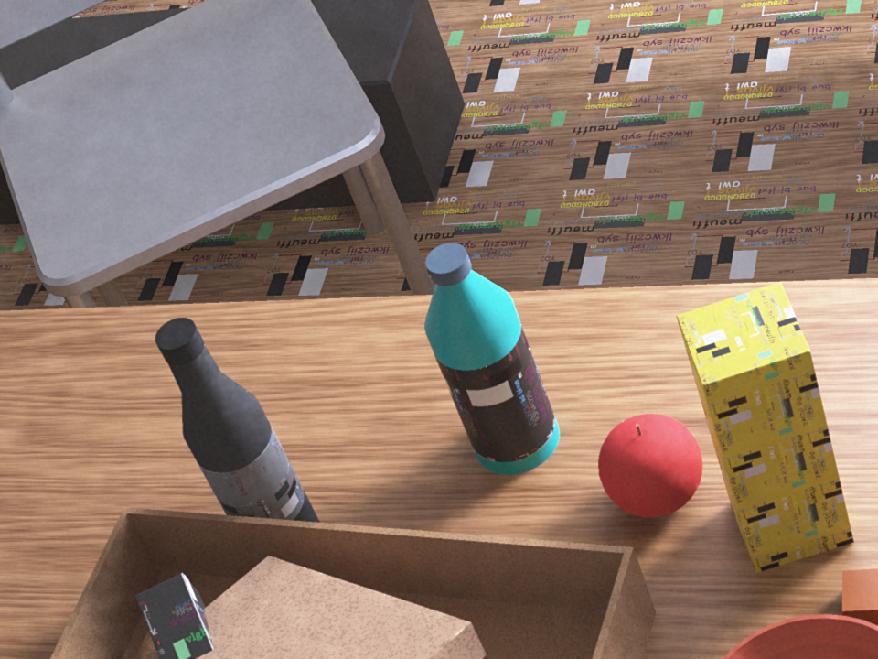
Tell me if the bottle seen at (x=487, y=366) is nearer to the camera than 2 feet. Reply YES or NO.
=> NO
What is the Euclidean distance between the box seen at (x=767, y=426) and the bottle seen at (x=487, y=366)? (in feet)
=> Taking depth into account, the box seen at (x=767, y=426) and the bottle seen at (x=487, y=366) are 0.8 feet apart.
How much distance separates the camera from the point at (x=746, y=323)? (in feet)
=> The estimated depth of the point at (x=746, y=323) from the camera is 4.5 feet.
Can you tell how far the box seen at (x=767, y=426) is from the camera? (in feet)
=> The camera sees the box seen at (x=767, y=426) at a depth of 4.5 feet.
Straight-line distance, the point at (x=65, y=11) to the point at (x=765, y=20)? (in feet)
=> The actual distance between the point at (x=65, y=11) and the point at (x=765, y=20) is close to 3.5 feet.
